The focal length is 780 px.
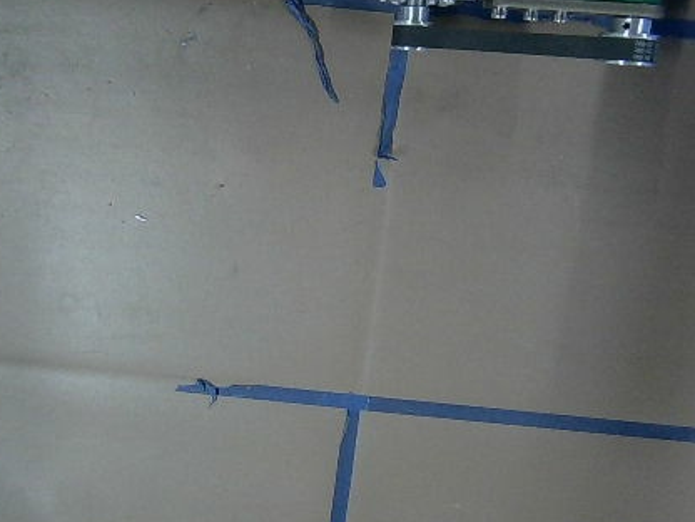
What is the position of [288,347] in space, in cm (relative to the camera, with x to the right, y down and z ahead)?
(-3.7, 5.4, 48.5)

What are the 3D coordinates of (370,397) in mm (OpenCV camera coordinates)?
(14, 87, 495)

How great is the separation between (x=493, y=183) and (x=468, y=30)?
0.106m

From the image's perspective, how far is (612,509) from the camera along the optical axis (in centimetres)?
51.9

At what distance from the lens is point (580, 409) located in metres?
0.499

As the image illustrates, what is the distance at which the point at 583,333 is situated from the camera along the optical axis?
0.486 meters

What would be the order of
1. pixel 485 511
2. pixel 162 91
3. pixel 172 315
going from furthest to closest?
pixel 485 511, pixel 172 315, pixel 162 91

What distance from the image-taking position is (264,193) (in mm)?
459

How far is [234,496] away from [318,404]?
0.088m

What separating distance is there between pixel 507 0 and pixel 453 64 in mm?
84

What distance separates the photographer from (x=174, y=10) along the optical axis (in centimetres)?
43.1

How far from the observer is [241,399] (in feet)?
1.619

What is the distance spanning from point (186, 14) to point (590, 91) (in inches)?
9.08

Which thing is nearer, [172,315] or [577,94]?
[577,94]

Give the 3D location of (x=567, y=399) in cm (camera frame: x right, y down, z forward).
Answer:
(13.8, 8.7, 49.8)

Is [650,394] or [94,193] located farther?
[650,394]

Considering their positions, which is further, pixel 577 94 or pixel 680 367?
pixel 680 367

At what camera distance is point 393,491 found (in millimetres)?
513

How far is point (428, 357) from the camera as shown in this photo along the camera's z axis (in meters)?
0.488

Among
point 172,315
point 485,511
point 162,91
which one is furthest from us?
point 485,511

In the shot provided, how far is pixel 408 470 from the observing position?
1.670ft

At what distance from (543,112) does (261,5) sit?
17.0cm

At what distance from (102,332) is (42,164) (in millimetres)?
109
